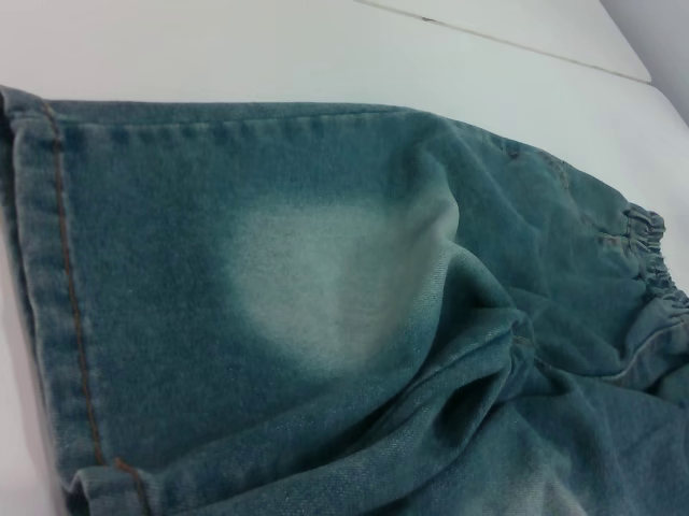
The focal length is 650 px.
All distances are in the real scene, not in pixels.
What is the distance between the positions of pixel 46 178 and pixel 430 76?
306mm

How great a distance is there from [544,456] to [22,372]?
217 millimetres

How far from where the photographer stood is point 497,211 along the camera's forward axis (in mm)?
383

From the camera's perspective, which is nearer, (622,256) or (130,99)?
(130,99)

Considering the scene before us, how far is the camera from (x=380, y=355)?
28.6 centimetres

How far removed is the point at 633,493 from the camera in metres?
0.327

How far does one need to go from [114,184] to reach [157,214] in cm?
2.0

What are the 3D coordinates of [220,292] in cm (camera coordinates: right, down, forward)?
(-4.7, 1.3, 26.4)

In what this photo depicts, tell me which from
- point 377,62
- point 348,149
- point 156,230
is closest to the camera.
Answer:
point 156,230

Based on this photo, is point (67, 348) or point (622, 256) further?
point (622, 256)

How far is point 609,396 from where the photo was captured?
33.8 cm

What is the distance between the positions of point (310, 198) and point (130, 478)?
0.171 meters

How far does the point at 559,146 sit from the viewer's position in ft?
1.781

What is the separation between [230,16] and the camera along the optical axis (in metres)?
0.371

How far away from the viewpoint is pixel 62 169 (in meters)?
0.250

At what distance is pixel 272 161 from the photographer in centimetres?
32.2

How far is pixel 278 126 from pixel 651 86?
25.29 inches

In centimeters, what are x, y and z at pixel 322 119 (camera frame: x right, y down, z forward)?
(-0.8, -7.7, 35.7)

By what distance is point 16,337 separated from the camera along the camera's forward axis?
8.40 inches

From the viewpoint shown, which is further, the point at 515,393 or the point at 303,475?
the point at 515,393

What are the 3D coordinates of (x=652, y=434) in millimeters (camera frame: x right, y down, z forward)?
(167, 92, 351)

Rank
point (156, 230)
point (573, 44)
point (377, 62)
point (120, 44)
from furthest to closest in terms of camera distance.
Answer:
point (573, 44) > point (377, 62) > point (120, 44) > point (156, 230)

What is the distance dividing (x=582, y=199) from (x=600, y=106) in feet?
0.743
